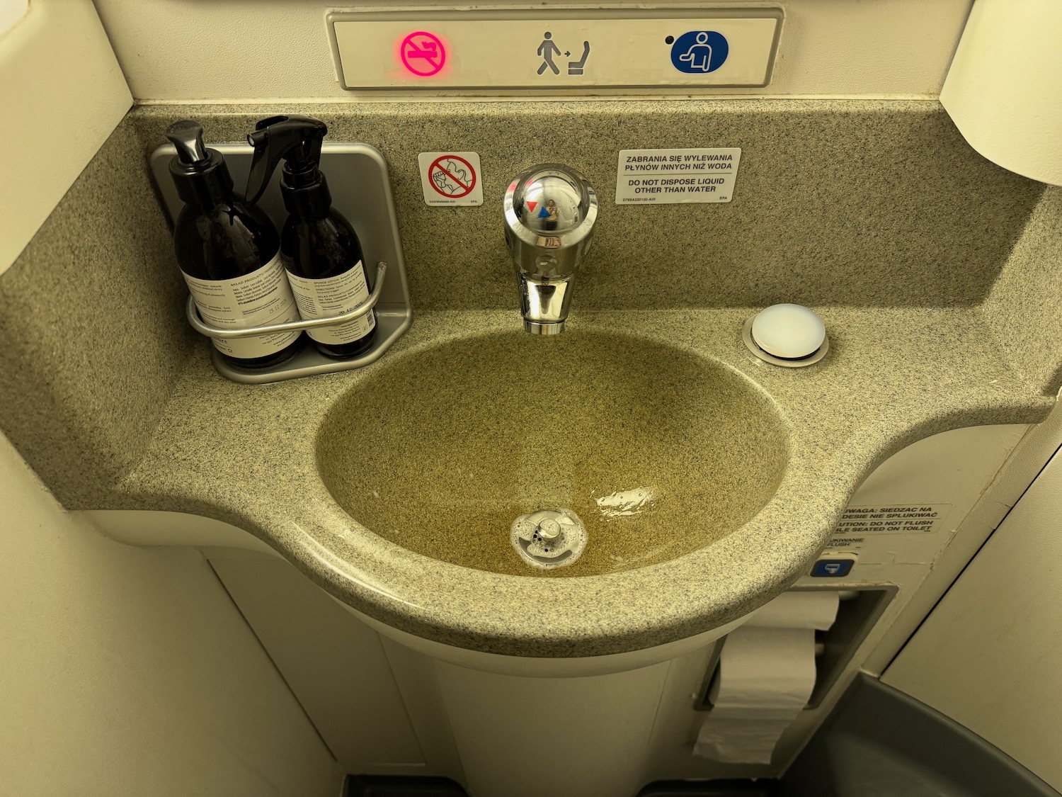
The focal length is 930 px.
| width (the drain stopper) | 5.8 centimeters |
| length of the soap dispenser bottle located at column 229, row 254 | 17.1 centimeters |
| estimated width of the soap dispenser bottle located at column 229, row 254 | 6.7 centimeters |
